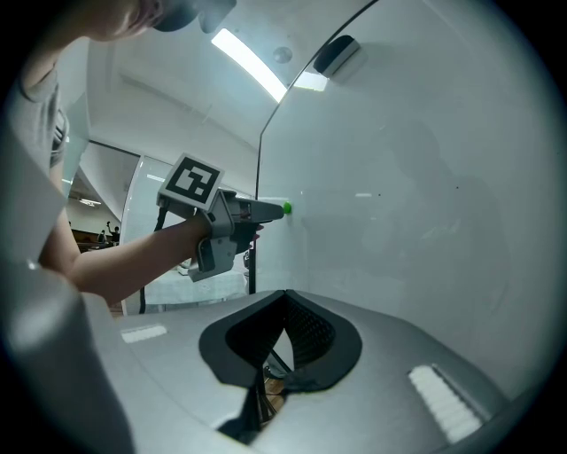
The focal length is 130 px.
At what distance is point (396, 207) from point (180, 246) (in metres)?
0.265

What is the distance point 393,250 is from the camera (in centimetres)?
11.8

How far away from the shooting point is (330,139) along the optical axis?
20.6 cm

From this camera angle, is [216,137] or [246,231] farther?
[216,137]

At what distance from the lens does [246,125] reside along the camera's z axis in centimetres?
210.3

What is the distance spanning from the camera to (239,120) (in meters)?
1.968

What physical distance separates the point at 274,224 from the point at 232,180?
2.468m

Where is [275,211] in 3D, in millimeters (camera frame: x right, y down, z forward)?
(-16, -27, 236)

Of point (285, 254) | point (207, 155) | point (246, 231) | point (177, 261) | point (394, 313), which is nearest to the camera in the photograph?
point (394, 313)

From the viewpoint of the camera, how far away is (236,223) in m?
0.215

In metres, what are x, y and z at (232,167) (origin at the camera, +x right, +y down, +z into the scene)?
(-1.040, -1.171, 2.421)

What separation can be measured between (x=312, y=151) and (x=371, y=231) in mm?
197

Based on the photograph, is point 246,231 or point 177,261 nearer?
point 177,261

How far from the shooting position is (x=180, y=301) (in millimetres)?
1157

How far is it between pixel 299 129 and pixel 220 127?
2.735 metres

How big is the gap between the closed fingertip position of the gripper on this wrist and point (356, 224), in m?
0.126

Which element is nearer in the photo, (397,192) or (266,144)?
(397,192)

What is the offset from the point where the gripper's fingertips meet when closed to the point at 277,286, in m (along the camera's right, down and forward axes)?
(-0.012, 0.101, 0.217)

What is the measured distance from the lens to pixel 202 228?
0.523 feet

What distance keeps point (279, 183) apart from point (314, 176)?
0.479ft

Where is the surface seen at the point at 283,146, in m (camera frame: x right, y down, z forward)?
(-0.004, -0.234, 0.359)

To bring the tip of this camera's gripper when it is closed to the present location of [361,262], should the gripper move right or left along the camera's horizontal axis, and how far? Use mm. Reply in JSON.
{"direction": "right", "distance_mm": 102}

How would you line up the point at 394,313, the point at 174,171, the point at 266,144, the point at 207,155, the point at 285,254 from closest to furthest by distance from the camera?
1. the point at 394,313
2. the point at 174,171
3. the point at 285,254
4. the point at 266,144
5. the point at 207,155

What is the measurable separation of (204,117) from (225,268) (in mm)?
2963

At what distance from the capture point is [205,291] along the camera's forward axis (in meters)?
1.352

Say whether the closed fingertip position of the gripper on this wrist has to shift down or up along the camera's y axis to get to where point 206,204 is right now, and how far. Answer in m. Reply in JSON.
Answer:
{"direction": "up", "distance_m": 0.079}

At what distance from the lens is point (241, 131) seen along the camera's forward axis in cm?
223.1
